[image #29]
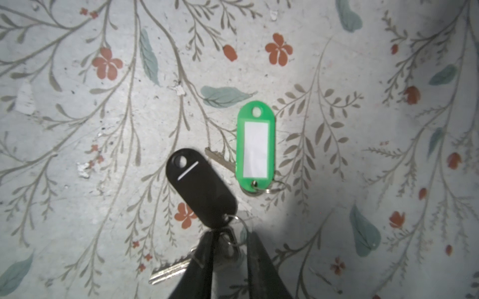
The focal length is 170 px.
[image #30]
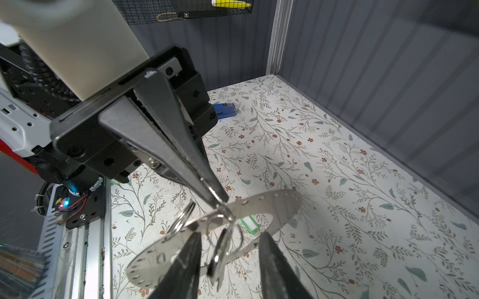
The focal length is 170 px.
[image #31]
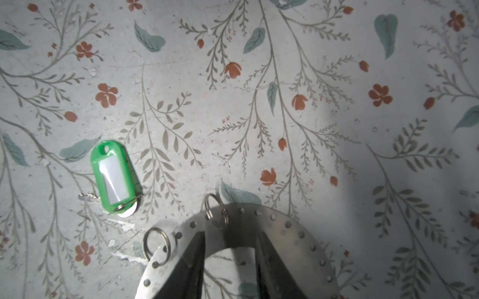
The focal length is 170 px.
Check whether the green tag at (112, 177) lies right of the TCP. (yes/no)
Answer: No.
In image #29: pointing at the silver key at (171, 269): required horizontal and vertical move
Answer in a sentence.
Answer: Centering the claw on the silver key at (171, 269) means moving it 3.3 cm to the left and 1.7 cm down.
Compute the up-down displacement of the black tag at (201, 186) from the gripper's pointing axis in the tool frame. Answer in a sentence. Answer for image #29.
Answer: From the hand camera's perspective, the black tag at (201, 186) is offset from the gripper centerline by 2.5 cm up.
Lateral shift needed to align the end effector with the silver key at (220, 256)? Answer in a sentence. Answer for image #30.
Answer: The left/right displacement of the silver key at (220, 256) relative to the tool tip is 0.4 cm to the left.
